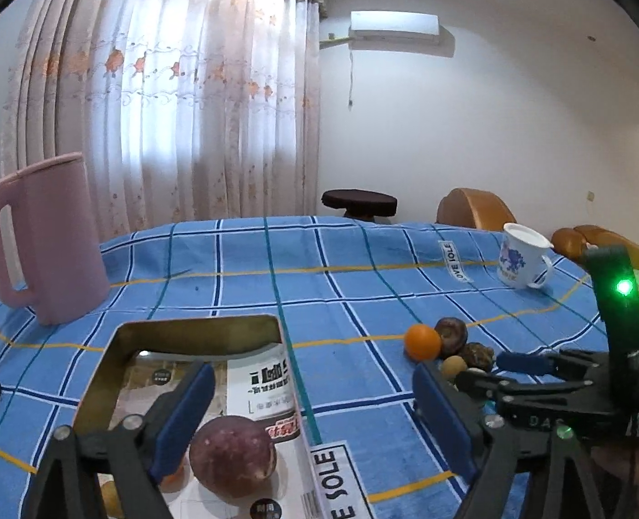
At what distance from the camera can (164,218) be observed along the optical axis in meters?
1.125

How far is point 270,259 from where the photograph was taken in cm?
41.0

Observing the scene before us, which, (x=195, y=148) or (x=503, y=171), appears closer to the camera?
(x=195, y=148)

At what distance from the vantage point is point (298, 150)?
7.057ft

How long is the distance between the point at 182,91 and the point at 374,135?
179.5cm

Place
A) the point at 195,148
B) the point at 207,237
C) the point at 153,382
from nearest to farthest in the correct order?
the point at 153,382 < the point at 207,237 < the point at 195,148

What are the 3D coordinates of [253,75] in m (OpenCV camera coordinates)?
(-0.397, -1.167, 1.436)

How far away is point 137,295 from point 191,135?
111.9 centimetres

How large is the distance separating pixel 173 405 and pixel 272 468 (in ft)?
0.259

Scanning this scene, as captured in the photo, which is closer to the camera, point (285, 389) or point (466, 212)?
point (285, 389)

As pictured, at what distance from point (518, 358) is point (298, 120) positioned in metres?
2.261

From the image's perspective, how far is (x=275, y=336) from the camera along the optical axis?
236 mm

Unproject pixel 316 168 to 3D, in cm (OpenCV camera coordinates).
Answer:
(-2.6, -84.8, 248.1)

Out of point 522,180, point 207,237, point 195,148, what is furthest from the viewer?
point 522,180

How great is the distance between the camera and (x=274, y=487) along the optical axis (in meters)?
0.126

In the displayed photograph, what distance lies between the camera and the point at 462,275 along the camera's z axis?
444 millimetres

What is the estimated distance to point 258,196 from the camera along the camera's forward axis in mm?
1779

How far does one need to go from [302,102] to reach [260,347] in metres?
2.308

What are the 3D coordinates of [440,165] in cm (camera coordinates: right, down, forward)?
(110.0, -87.5, 227.0)

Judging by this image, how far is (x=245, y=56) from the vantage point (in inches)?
50.15

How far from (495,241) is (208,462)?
60.3 cm

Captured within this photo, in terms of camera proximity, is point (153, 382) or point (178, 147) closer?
point (153, 382)

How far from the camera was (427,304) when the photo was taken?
34.5 cm
